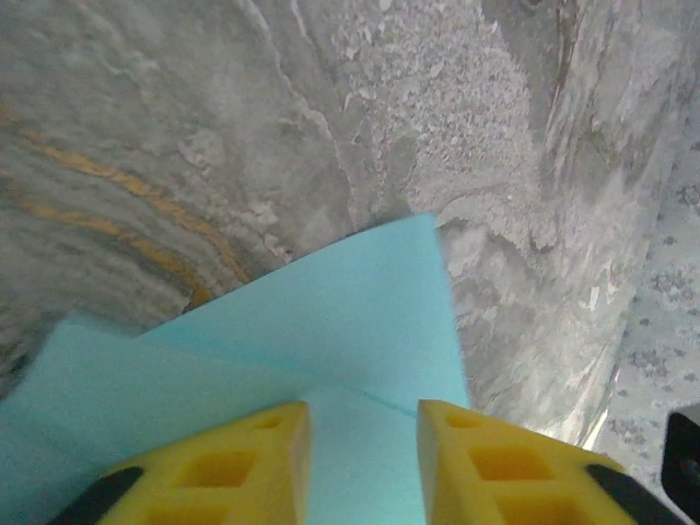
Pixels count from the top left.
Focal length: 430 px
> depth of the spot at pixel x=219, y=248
around 0.07 metres
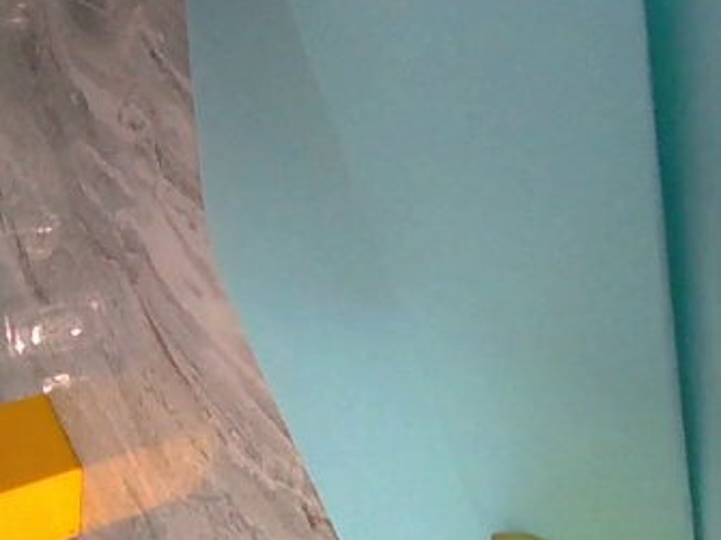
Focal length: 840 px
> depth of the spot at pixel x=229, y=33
around 0.13 metres
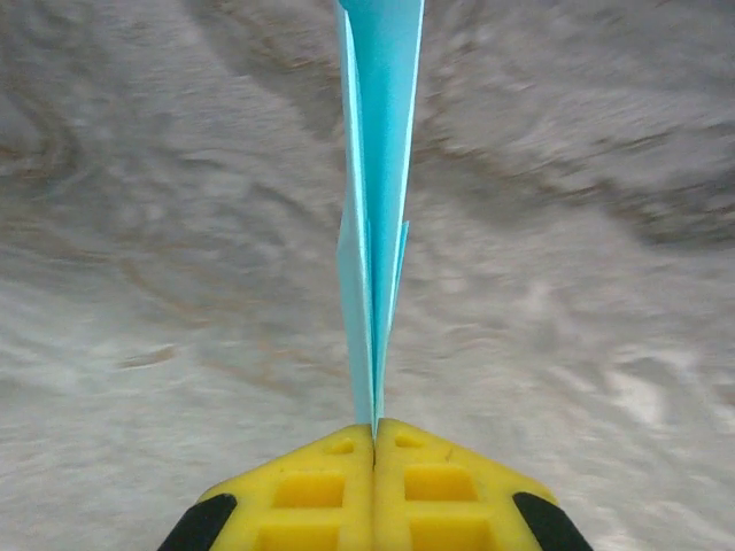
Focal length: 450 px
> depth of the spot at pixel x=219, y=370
around 0.21 metres
